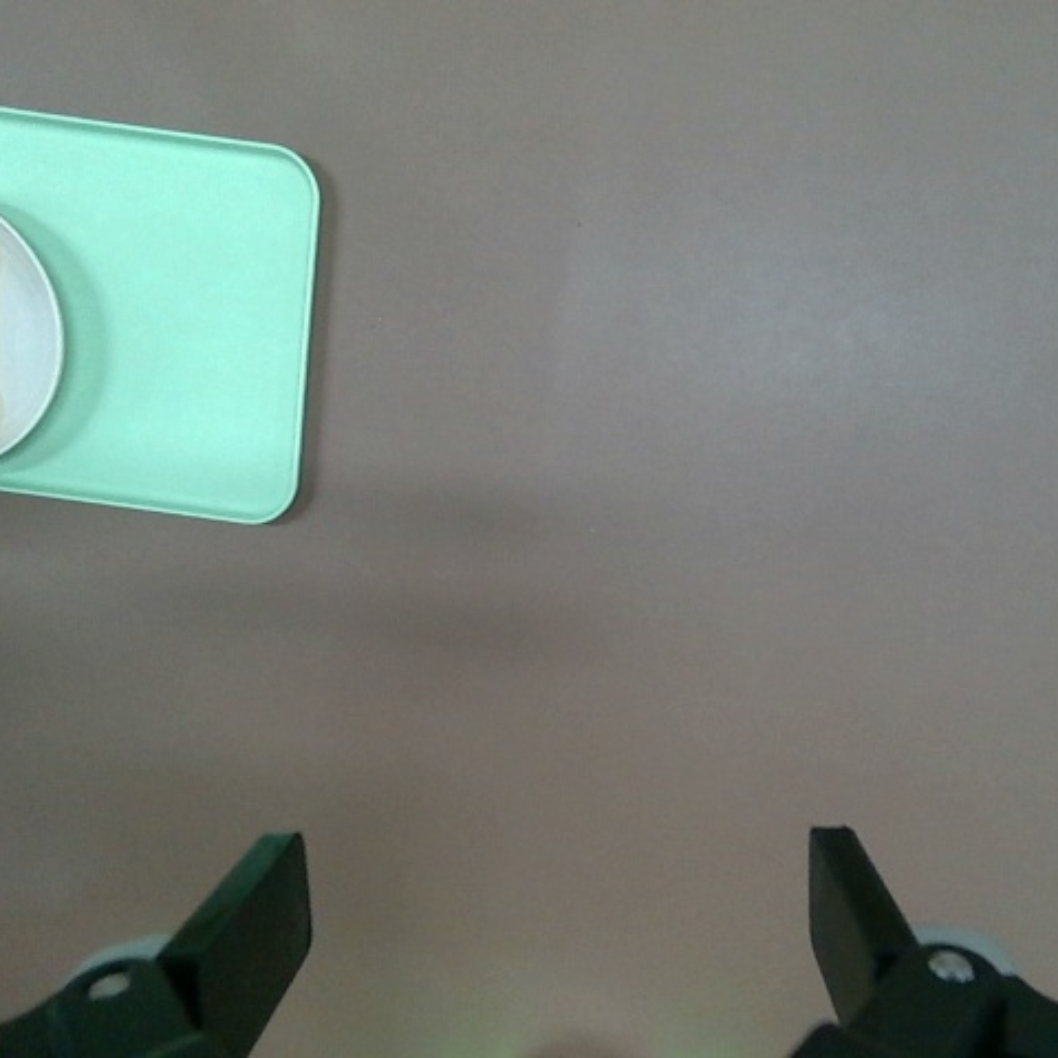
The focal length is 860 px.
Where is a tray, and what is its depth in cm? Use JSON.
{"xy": [173, 241], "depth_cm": 59.7}
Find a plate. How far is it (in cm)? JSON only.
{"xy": [25, 318], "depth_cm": 60.5}
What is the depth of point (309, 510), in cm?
62.7
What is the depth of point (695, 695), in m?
0.64
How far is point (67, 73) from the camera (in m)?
0.58
